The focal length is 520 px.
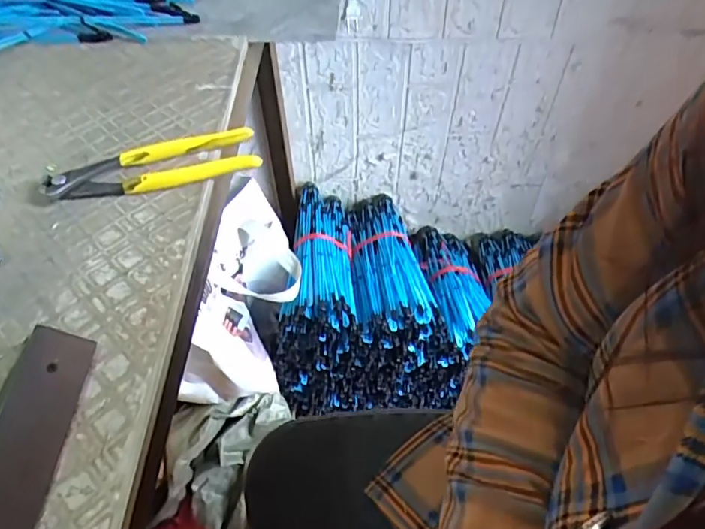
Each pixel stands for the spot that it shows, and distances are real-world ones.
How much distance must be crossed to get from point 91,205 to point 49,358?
14.9cm

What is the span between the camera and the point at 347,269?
84.3 centimetres

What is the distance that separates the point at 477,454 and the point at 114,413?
209 millimetres

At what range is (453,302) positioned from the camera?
878mm

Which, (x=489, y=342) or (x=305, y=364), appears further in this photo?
(x=305, y=364)

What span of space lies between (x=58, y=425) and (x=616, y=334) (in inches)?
11.66

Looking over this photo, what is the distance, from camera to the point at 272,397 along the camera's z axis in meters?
0.888

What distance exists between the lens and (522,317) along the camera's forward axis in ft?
1.051

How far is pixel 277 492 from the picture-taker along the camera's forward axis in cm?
47.7

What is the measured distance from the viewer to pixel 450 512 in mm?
297

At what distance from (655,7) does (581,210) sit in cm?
51.1

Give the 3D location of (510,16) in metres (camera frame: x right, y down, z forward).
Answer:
(0.205, -0.321, 0.675)

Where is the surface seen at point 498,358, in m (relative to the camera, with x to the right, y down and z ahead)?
(0.091, 0.058, 0.322)

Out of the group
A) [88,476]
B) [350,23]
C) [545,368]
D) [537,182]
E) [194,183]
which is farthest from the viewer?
[537,182]

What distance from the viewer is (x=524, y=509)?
0.273 m

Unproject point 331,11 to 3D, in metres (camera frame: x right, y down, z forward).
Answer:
(-0.025, -0.297, 0.611)

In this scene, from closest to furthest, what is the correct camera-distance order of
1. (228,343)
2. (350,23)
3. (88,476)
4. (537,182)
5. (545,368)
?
(88,476) < (545,368) < (350,23) < (228,343) < (537,182)

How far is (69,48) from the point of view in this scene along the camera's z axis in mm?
552

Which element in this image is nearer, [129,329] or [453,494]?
[453,494]

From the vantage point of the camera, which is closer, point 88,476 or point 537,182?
point 88,476

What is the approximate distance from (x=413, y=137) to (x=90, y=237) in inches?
23.62

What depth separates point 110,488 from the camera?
27.2cm

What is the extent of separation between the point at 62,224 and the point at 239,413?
565mm
